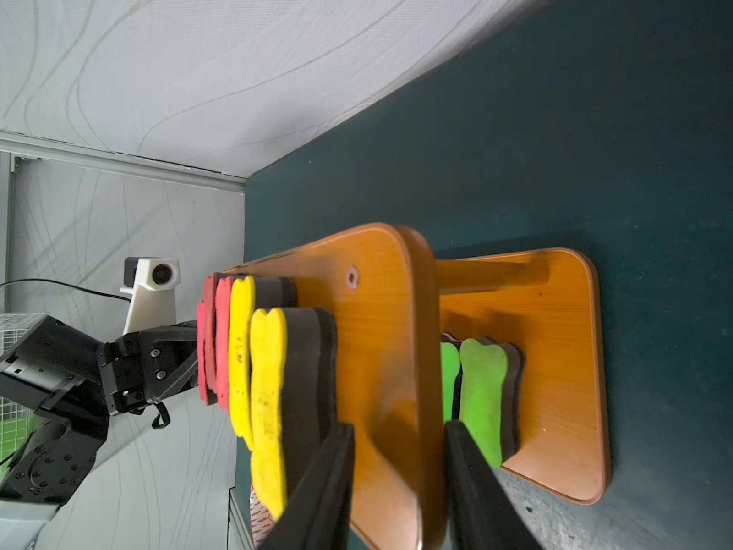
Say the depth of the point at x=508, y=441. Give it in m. 0.173 metres.
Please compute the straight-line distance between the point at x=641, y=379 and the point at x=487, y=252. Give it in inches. 4.5 inches.
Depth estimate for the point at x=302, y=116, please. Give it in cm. 42.6 centimetres.
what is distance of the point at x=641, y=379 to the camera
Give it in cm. 15.3 centimetres.
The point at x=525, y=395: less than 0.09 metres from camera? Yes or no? No.
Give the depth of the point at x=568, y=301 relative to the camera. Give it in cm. 17.4 centimetres.
